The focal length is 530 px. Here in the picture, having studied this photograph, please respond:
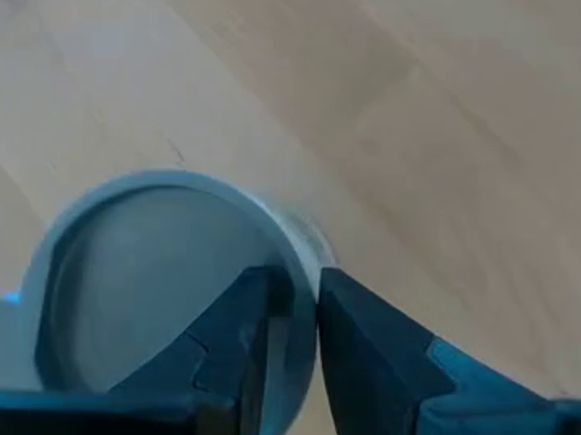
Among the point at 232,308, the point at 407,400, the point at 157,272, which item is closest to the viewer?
the point at 407,400

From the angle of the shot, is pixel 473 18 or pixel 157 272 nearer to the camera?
pixel 157 272

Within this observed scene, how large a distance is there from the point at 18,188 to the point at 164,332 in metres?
0.123

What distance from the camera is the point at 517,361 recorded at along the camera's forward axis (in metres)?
0.175

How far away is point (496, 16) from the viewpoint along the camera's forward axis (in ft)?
0.583

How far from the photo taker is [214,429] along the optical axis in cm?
4.0

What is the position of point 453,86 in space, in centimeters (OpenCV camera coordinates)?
(5.4, -4.4, 17.9)

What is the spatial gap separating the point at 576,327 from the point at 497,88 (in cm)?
8.0

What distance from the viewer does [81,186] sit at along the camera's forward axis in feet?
0.642

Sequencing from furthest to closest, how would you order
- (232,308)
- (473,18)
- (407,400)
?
(473,18) > (232,308) > (407,400)

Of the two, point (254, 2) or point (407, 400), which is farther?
point (254, 2)

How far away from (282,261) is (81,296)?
48 millimetres

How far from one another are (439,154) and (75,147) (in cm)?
13.4

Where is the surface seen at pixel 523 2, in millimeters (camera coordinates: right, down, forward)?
(76, -71, 177)

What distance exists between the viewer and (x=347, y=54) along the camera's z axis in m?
0.184

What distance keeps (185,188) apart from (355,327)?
51 mm

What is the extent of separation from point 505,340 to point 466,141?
0.066 m

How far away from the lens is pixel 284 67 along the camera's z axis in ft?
0.611

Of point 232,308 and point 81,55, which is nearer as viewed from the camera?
point 232,308

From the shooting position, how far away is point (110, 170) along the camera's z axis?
194 millimetres

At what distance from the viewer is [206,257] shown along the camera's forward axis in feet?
0.369

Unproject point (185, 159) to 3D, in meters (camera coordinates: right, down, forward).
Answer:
(-0.039, -0.022, 0.190)

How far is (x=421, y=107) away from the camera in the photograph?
180 mm
